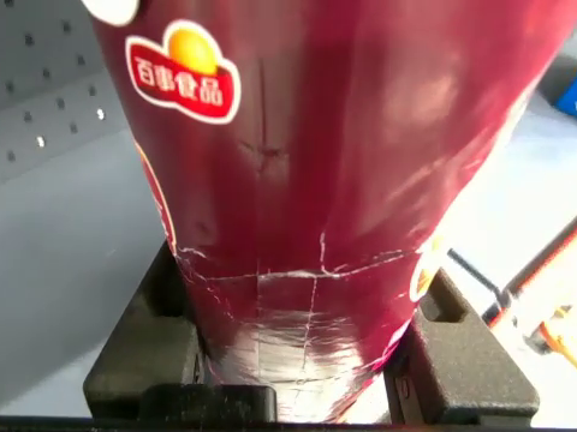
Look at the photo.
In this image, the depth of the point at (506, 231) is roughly 26.0 centimetres.
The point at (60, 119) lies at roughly 26.4 centimetres from the camera.
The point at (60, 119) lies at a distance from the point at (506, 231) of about 30.7 centimetres.
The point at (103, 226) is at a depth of 24.9 centimetres.
